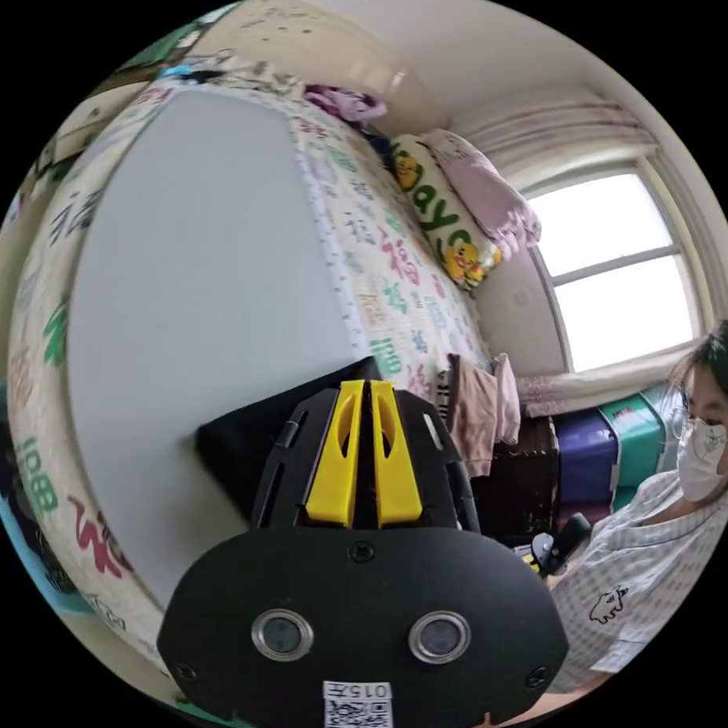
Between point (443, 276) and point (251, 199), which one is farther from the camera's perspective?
point (443, 276)

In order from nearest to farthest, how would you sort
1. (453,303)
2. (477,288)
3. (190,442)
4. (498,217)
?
(190,442), (498,217), (453,303), (477,288)

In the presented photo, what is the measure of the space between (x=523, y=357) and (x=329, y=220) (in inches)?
64.21

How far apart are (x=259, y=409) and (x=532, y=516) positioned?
5.164ft

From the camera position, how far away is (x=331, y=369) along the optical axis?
16.23 inches

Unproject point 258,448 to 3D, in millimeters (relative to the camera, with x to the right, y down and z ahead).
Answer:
(-146, 114, 271)

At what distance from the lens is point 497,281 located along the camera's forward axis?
1.482 m

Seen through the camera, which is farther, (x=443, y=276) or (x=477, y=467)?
(x=443, y=276)

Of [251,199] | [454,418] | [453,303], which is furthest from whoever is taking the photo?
[453,303]

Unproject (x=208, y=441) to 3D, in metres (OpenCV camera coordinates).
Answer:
(-0.198, 0.095, 0.230)

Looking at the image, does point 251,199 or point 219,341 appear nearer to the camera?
point 219,341

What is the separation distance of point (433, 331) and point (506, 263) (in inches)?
47.61

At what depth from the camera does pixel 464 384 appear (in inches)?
27.14

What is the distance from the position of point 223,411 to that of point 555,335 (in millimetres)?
1921

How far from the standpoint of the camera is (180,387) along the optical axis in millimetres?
223

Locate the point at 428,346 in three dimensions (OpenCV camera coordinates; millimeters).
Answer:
(222, -63, 746)

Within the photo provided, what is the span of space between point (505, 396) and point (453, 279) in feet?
2.579

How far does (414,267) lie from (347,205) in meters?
0.368

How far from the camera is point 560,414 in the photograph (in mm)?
1139

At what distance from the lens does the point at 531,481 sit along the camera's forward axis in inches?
36.47

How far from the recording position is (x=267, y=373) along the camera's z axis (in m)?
0.320

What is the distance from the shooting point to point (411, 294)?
75.8 cm

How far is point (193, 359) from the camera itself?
0.244 m
